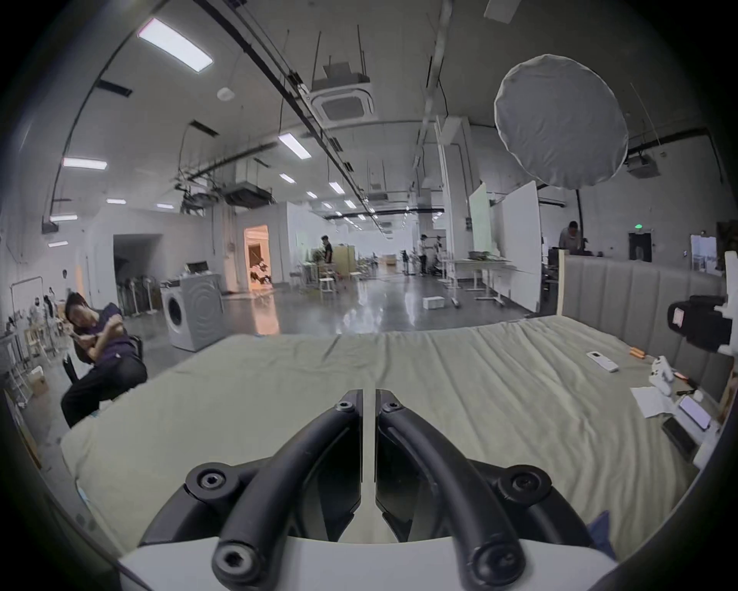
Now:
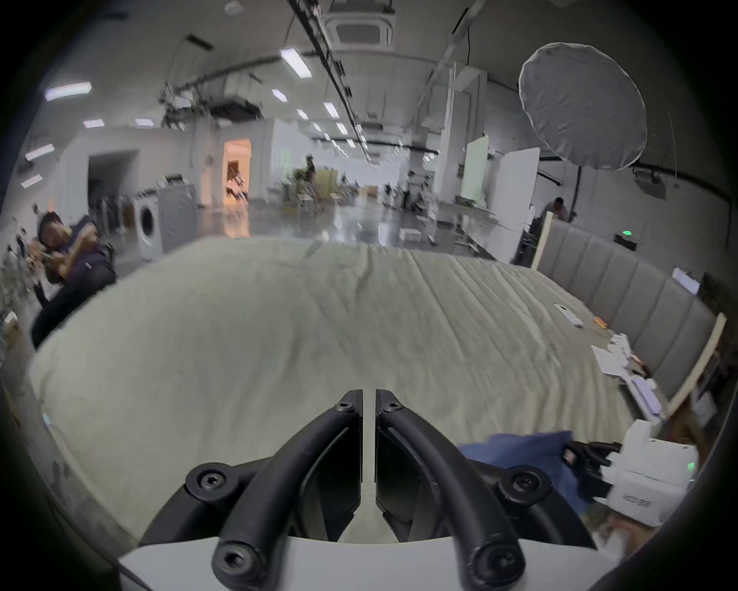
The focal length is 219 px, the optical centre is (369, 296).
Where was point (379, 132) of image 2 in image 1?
[385, 202]
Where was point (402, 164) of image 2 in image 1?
[413, 229]
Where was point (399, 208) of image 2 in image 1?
[419, 273]
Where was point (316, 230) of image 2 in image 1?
[341, 311]
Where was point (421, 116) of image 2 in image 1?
[420, 177]
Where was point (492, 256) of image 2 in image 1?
[518, 304]
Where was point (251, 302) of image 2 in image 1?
[271, 417]
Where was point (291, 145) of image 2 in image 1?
[306, 227]
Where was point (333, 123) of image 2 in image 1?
[341, 200]
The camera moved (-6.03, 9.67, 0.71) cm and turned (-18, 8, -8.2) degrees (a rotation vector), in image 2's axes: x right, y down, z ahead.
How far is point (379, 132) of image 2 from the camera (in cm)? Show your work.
Match in image 1: (385, 202)
Lens distortion: too large to triangulate
Estimated depth: about 625.6 cm
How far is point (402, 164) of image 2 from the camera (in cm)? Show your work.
Match in image 1: (413, 229)
Lens distortion: too large to triangulate
Estimated depth: about 637.1 cm
